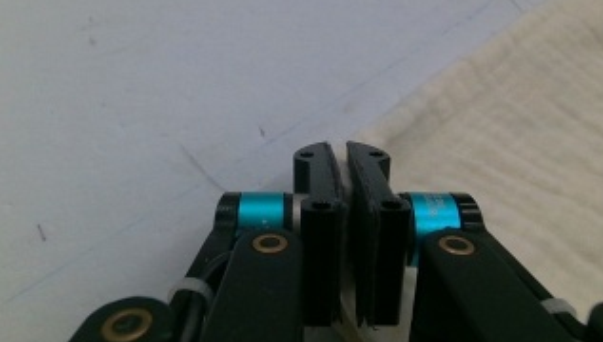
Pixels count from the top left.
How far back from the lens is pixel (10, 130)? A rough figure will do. About 12 cm
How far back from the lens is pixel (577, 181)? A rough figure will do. About 13 cm
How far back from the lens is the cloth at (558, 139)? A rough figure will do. About 13 cm
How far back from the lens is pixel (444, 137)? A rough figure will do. About 13 cm
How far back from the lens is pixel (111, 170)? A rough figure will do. About 12 cm
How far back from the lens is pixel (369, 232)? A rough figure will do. About 8 cm
